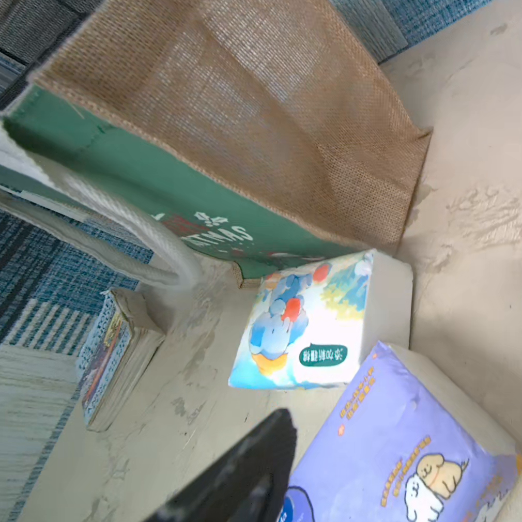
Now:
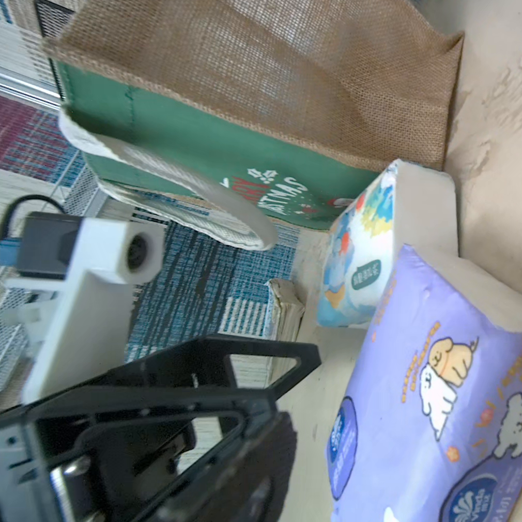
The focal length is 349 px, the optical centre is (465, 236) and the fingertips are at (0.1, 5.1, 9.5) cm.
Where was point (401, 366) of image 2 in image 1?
[381, 469]
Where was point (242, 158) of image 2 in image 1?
[199, 205]
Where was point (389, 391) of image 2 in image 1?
[365, 492]
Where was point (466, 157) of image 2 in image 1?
[425, 250]
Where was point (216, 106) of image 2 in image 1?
[203, 162]
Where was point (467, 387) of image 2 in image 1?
[454, 500]
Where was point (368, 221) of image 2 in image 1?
[333, 301]
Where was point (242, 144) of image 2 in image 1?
[210, 197]
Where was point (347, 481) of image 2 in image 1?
out of view
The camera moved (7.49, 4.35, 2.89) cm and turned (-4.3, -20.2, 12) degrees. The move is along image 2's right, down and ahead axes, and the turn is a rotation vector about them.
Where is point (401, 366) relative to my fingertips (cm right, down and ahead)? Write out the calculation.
Same point in image 1: (381, 469)
Lens distortion: small
Corrected for the turn = (381, 469) rotated by (4.3, 20.2, -12) degrees = (551, 432)
Parallax in x = 551 − 401 = 150 px
Pixels from centre = 551 − 465 = 86 px
Depth = (focal length × move right − pixels from centre × move ahead) ÷ parallax = (349 × 7.49 − 86 × 2.89) ÷ 150 = (2614.01 − 248.54) ÷ 150 = 2365.47 ÷ 150 = 15.8 cm
Right of the camera ≈ -2.9 cm
Down from the camera ≈ 5.4 cm
From the fingertips = (right, down, depth) − fingertips = (-2.9, 5.4, 15.8) − (0.1, 5.1, 9.5) = (-3.0, 0.3, 6.3) cm
Between the fingers? no
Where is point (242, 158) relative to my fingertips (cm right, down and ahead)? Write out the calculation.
Same point in image 1: (199, 205)
Lens distortion: small
Corrected for the turn = (199, 205) rotated by (4.3, 20.2, -12) degrees = (353, 221)
Parallax in x = 353 − 242 = 111 px
Pixels from centre = 353 − 465 = -112 px
Depth = (focal length × move right − pixels from centre × move ahead) ÷ parallax = (349 × 7.49 − (-112) × 2.89) ÷ 111 = (2614.01 − (-323.68)) ÷ 111 = 2937.69 ÷ 111 = 26.5 cm
Right of the camera ≈ -17.0 cm
Down from the camera ≈ -5.5 cm
From the fingertips = (right, down, depth) − fingertips = (-17.0, -5.5, 26.5) − (0.1, 5.1, 9.5) = (-17.1, -10.6, 17.0) cm
Between the fingers? no
